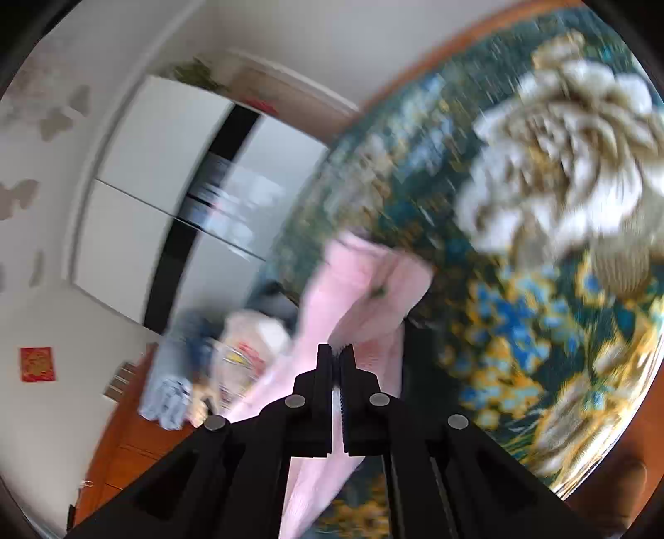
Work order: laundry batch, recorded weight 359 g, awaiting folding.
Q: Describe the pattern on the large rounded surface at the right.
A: It has a painterly floral pattern with a big white bloom and smaller blue and yellow flowers on dark teal.
Q: The point located at (x=519, y=324) is how far from the camera? In millimetres, please.
A: The camera is 127 mm from the point located at (x=519, y=324).
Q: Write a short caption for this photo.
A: A black gripper works over a floral-covered surface in a room with a glossy cabinet against the wall.
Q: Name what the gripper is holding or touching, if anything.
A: A pink cloth
Q: Estimate the true distance between the point located at (x=519, y=324) and pixel (x=281, y=236). In millimetres, please.
A: About 1425 mm.
Q: What's the camera depth reading for pixel (x=360, y=424)? In millimetres, please.
A: Roughly 72 mm.
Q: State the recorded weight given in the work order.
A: 359 g
